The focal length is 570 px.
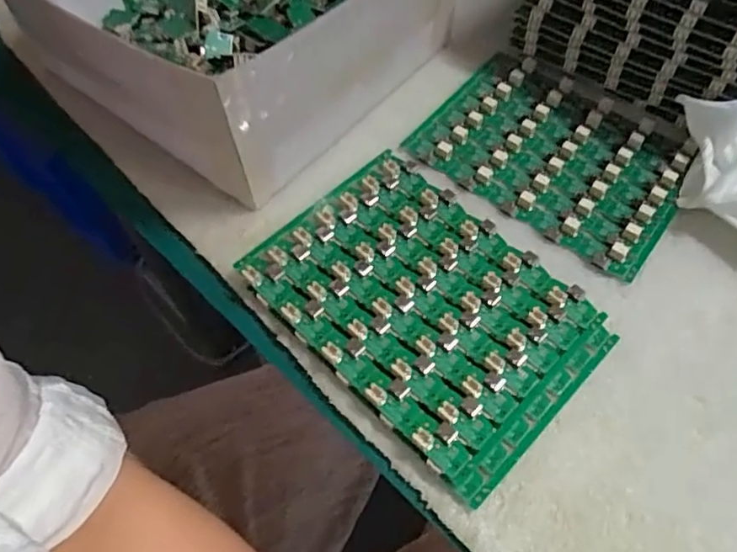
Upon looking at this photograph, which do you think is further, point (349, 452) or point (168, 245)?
point (349, 452)

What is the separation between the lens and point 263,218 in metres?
0.332

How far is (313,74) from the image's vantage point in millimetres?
305

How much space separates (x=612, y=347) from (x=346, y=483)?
386 millimetres

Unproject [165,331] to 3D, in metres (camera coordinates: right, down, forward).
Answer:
(-0.378, 0.104, 1.108)

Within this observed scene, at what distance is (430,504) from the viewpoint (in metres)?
0.258

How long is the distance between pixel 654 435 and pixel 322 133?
245 mm

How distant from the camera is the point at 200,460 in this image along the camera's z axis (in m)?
0.486

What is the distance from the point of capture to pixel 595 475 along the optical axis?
0.258 meters

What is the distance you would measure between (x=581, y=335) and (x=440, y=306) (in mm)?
73

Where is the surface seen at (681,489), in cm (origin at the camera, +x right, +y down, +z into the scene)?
(14.6, 10.0, 25.7)

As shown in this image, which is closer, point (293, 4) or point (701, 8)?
point (701, 8)

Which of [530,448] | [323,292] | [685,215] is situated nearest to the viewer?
[530,448]

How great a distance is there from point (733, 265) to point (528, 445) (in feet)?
0.536

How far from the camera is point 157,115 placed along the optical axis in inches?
12.99

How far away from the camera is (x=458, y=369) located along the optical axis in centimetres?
27.7

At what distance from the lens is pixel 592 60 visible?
365 millimetres

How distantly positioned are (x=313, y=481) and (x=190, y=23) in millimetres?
397

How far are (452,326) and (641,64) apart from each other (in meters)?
0.214

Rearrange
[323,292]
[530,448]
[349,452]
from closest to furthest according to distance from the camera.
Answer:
[530,448], [323,292], [349,452]

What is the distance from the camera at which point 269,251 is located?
0.304m

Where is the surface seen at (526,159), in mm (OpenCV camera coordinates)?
(98, -73, 350)
